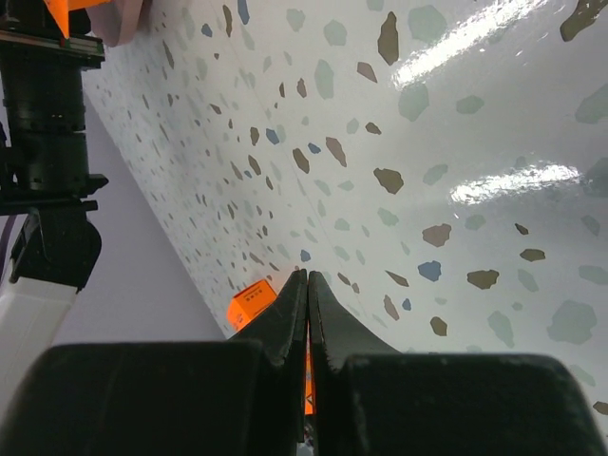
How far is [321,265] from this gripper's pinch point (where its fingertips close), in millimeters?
161

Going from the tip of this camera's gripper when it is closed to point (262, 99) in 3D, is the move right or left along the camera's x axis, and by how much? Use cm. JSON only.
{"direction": "left", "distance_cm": 3.2}

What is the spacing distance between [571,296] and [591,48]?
9.4cm

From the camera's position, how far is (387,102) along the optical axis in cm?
17.7

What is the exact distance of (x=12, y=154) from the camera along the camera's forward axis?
0.306 meters

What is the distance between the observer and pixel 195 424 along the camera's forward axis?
3.0 centimetres

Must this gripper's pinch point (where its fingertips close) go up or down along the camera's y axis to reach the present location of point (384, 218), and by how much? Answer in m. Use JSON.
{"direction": "up", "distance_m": 0.027}

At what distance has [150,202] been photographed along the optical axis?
754 mm

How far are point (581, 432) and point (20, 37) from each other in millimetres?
366

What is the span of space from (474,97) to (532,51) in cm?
2.5

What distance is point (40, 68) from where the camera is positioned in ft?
0.954

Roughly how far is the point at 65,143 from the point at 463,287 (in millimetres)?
334

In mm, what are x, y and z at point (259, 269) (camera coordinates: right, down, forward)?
(-59, 41, 431)

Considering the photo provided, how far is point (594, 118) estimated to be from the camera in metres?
0.117

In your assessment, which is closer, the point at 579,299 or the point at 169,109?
the point at 579,299

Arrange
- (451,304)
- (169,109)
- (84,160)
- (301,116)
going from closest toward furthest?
(451,304) → (301,116) → (84,160) → (169,109)

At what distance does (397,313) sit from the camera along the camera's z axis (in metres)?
0.257

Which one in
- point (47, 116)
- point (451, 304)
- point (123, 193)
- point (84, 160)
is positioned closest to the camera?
point (451, 304)

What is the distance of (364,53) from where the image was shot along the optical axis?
0.570 feet

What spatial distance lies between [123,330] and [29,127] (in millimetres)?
577

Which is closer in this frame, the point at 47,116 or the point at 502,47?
the point at 502,47

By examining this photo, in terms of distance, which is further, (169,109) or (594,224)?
(169,109)

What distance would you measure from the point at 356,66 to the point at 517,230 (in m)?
0.106

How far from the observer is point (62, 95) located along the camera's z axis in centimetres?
30.5

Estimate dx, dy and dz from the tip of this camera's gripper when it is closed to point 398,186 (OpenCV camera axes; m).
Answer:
(0.047, -0.043, 0.049)

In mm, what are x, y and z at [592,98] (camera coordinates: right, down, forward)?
(88, -42, 115)

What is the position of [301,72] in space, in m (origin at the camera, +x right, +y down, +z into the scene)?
(-0.006, -0.092, 0.213)
